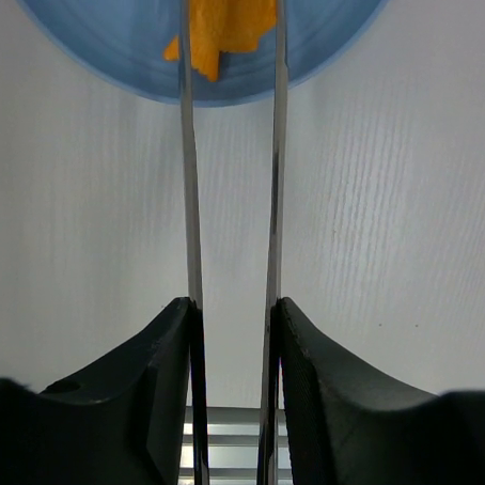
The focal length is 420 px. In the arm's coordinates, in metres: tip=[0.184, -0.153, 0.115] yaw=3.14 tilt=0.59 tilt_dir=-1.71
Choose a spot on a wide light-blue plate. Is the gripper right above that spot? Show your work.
Wide light-blue plate: pixel (119, 36)
Where the gripper would land: (219, 236)
Offset right in the image ≈ -0.048 m
Offset up in the image ≈ 0.107 m
Image right, in the arm's axes = (cos(yaw), sin(yaw)) = (cos(3.14), sin(3.14)) = (-1.000, 0.002)
Image up, in the arm's axes = (-sin(yaw), cos(yaw)) = (-0.002, -1.000)
Move = offset right · image right + offset up · image up = -0.048 · (-1.000, 0.002) + 0.107 · (-0.002, -1.000) = (0.048, -0.107) m
New position = tip + move = (0.184, -0.153) + (0.048, -0.107) = (0.232, -0.260) m
Distance to move = √(0.048² + (-0.107)²) = 0.117 m
Lined up (within 0.02 m)? 0.117 ≥ 0.02, so no
